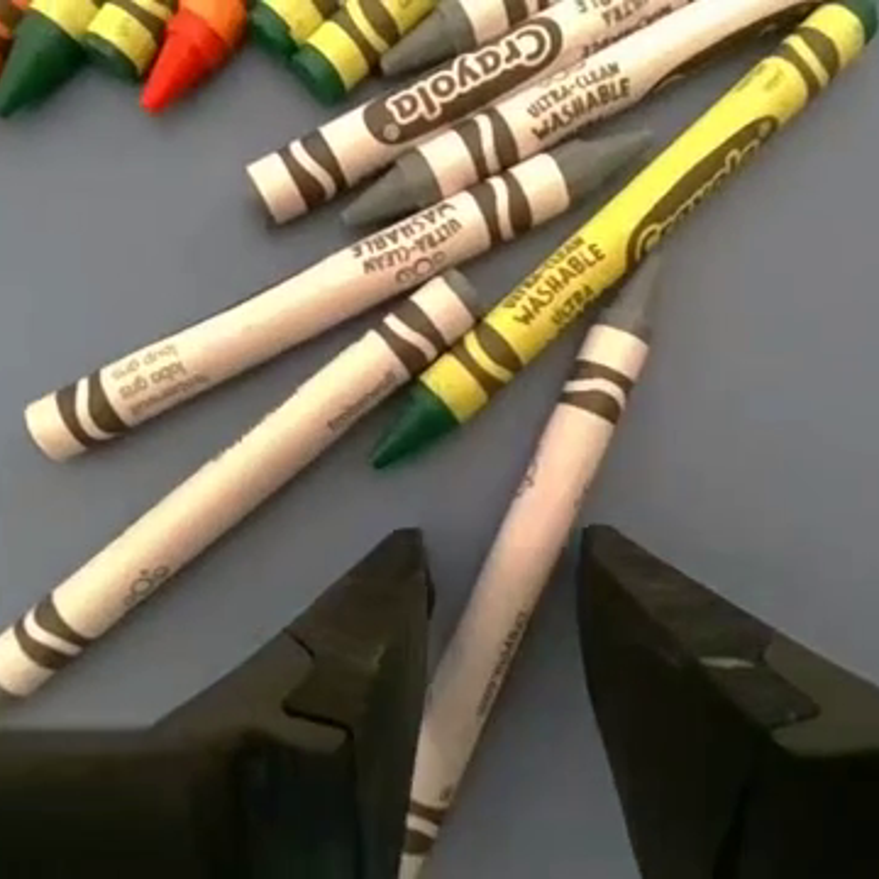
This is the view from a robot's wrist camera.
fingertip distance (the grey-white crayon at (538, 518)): 1.0 centimeters.
